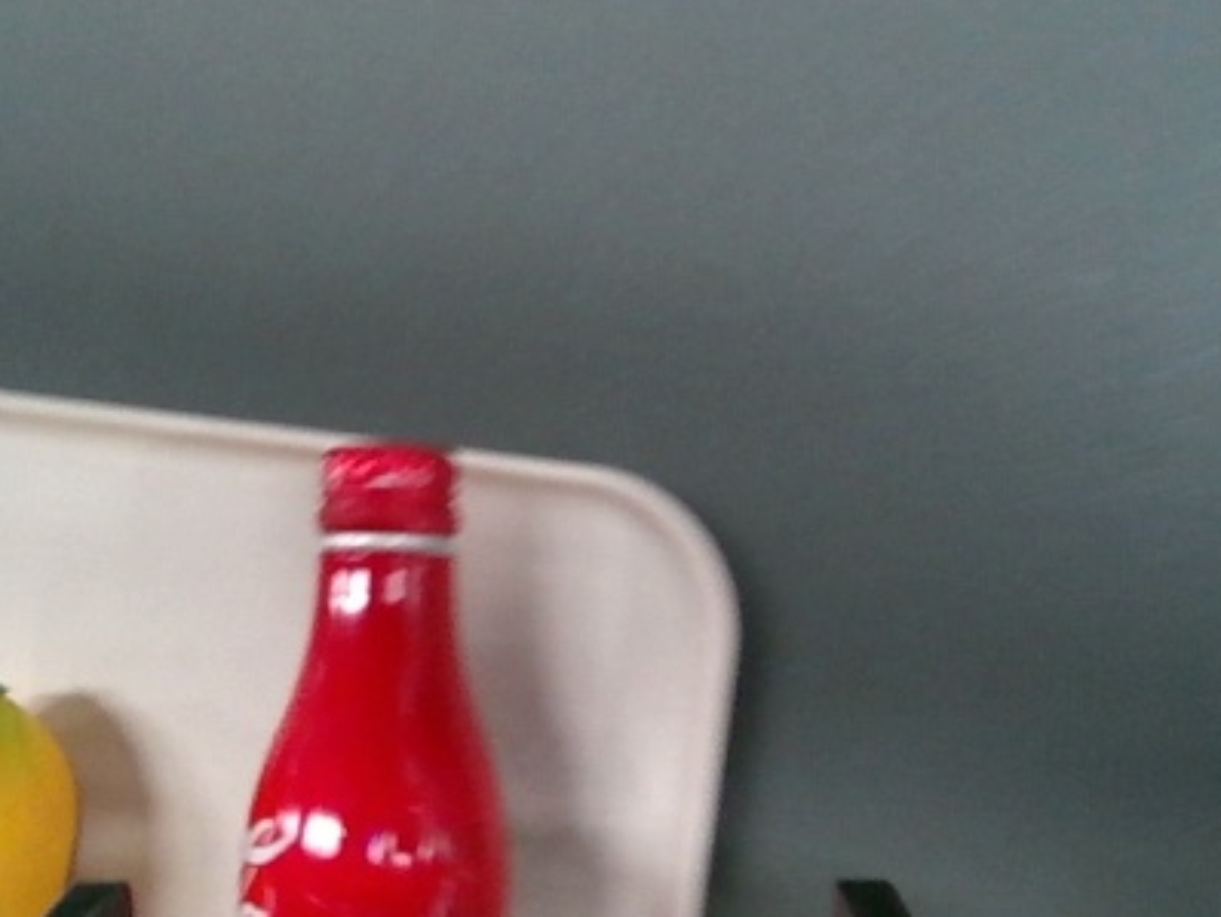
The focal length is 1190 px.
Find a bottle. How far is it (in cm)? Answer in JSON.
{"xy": [372, 835], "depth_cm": 21.0}
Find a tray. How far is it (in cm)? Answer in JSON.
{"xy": [593, 654], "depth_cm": 26.6}
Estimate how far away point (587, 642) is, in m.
0.267
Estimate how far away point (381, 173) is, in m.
0.290
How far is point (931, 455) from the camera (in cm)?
26.3
